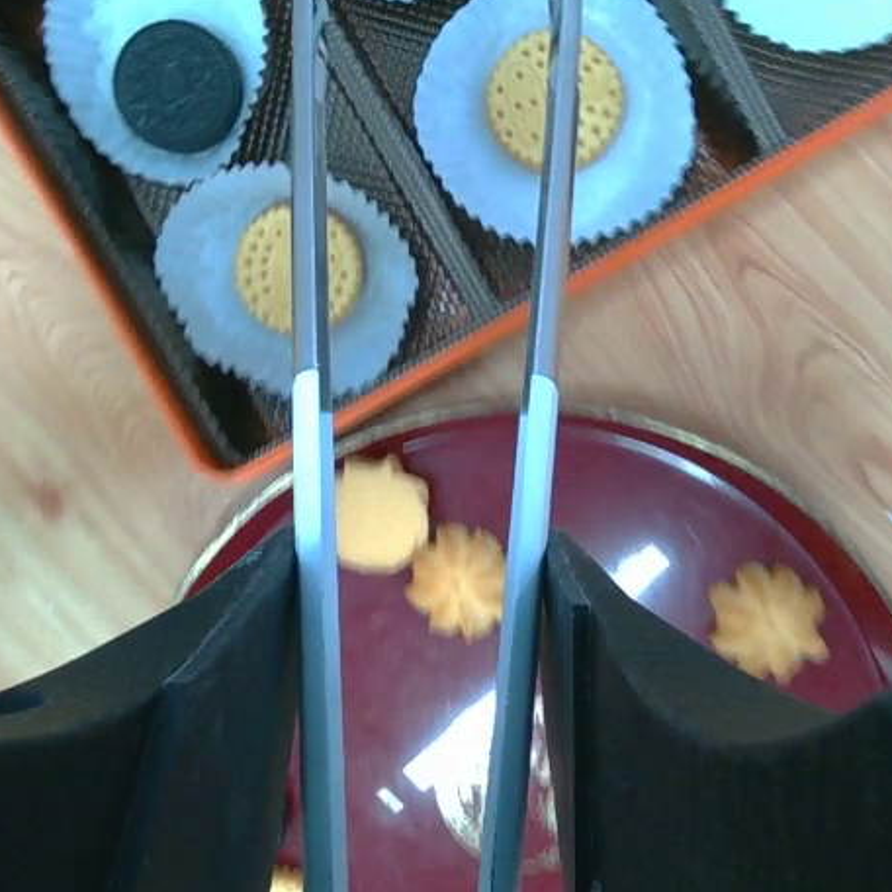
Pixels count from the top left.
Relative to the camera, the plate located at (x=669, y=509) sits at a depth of thirty-one centimetres.
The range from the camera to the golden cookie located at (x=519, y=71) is twenty-nine centimetres.
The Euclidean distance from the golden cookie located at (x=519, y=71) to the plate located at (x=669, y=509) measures seventeen centimetres.
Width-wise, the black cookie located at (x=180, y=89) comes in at five centimetres.
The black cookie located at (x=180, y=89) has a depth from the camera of thirty centimetres.
